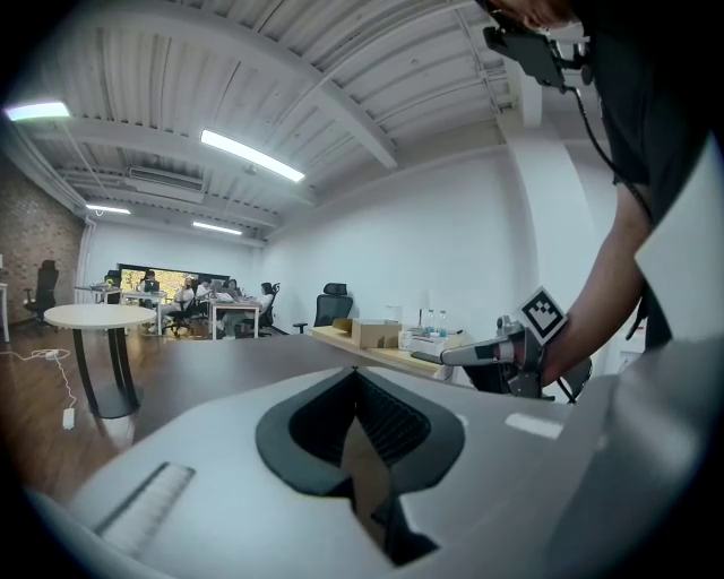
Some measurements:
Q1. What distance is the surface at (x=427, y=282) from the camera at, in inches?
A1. Maybe 63.5 inches.

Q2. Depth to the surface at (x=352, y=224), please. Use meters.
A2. Close to 2.308 meters.

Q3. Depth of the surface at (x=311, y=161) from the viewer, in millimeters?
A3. Roughly 2074 millimeters.

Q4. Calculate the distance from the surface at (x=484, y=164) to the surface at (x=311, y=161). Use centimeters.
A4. I'd say 218.1 centimeters.

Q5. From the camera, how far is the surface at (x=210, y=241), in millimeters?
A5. Maybe 3646 millimeters.

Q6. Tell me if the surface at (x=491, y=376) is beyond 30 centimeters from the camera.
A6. Nope.

